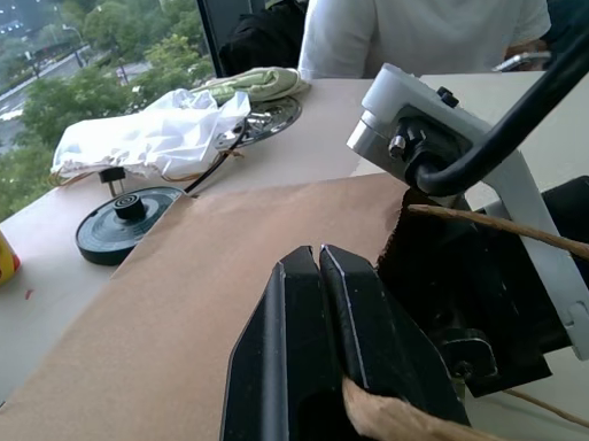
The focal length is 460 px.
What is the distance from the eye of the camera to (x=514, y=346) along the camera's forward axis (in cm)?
14.0

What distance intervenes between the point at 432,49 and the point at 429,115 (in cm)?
78.5

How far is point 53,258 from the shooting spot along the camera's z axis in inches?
17.56

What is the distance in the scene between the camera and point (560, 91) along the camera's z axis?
97mm

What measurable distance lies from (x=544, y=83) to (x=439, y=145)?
2.9cm

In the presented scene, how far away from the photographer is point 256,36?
0.821m

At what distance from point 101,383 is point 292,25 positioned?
0.813 m

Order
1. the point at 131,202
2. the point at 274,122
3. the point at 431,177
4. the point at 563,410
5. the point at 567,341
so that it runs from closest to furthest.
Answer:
the point at 431,177 < the point at 567,341 < the point at 563,410 < the point at 131,202 < the point at 274,122

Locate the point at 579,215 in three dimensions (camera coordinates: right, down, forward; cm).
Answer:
(8.9, -0.2, 14.4)

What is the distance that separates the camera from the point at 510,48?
882 millimetres

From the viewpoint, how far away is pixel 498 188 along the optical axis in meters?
0.130

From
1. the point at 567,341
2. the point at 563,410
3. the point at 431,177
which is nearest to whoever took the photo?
the point at 431,177

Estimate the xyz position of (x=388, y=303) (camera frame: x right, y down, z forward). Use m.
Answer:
(0.014, 0.013, 0.070)

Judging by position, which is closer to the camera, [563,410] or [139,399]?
[139,399]

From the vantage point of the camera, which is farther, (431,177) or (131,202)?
(131,202)

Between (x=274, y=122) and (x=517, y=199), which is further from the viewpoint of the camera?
(x=274, y=122)

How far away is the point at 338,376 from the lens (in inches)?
2.32

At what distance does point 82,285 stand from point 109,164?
204 millimetres

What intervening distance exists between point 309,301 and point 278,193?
0.608 ft

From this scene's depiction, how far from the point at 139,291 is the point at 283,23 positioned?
29.25 inches

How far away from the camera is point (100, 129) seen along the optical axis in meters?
0.610

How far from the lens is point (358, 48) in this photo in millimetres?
824

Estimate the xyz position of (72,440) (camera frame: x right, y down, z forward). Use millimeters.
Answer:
(-72, 72, 142)
